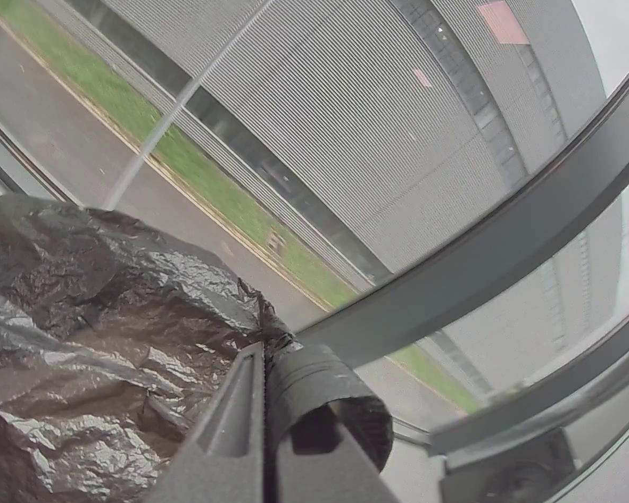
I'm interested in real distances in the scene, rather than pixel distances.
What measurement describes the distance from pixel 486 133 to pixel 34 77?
1.07 m

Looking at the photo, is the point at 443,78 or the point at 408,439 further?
the point at 408,439

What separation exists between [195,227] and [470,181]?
0.67m

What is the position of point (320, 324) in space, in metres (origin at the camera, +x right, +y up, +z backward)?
(0.021, -0.224, -0.859)

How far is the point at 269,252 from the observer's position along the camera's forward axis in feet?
2.31

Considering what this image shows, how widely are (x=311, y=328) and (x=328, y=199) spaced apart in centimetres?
44.6

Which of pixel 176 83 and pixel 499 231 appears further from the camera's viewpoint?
pixel 499 231

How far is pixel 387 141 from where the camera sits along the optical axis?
53.4 centimetres

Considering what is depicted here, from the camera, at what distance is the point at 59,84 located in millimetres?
386

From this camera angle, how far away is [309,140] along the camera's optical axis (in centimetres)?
52.7

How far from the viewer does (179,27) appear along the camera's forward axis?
1.199 ft

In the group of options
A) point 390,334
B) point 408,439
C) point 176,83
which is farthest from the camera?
point 408,439

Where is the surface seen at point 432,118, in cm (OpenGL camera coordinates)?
(24.9, 25.8, -50.7)

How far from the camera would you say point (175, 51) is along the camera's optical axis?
393 millimetres

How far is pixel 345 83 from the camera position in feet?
1.50

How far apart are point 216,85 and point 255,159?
0.17 metres

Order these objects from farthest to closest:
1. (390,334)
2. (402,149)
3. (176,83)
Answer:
(390,334)
(402,149)
(176,83)

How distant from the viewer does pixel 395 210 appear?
638 mm

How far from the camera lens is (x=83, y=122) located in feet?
1.48

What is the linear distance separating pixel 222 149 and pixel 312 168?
195mm

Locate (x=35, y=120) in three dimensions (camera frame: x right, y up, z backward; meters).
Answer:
(-0.702, 0.312, -0.425)

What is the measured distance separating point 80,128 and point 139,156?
176 millimetres

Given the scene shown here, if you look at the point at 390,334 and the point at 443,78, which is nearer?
the point at 443,78
